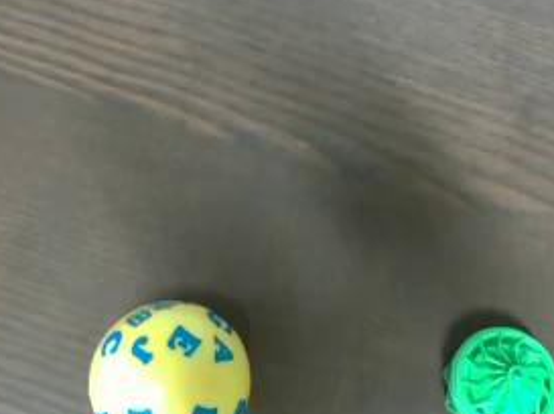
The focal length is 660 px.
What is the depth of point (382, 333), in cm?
33.2
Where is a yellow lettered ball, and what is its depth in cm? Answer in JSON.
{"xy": [171, 362], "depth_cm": 25.1}
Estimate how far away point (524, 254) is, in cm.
35.6
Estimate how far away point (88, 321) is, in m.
0.316
